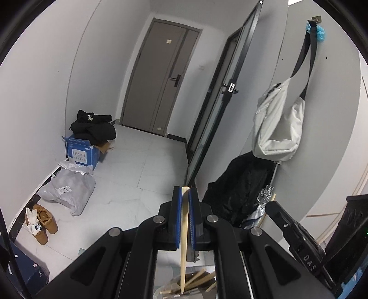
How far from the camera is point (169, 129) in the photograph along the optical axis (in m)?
2.42

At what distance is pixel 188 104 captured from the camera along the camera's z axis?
2229 mm

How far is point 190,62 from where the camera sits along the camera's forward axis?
1901mm

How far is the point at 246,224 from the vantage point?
17.71 inches

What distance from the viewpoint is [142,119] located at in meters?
2.30

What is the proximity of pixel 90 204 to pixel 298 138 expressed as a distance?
121.0 centimetres

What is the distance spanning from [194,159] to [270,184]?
3.413 ft

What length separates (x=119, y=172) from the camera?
4.060 ft

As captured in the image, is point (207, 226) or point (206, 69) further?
point (206, 69)

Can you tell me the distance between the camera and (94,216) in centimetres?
75.1

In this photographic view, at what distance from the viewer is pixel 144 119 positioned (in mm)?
2309

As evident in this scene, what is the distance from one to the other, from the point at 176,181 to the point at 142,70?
5.939 feet

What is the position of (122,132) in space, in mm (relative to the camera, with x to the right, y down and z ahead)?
(-949, -375, 2026)

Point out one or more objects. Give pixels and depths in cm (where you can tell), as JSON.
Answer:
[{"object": "floor", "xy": [142, 165], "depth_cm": 148.4}, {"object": "container", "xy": [198, 292]}, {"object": "door", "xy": [158, 75], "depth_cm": 198.0}]

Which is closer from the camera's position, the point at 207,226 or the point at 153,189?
the point at 207,226

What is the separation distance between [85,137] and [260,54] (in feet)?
4.68

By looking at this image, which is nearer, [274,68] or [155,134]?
[274,68]

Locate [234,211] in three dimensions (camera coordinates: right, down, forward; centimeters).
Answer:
(19.0, 20.3, 47.8)
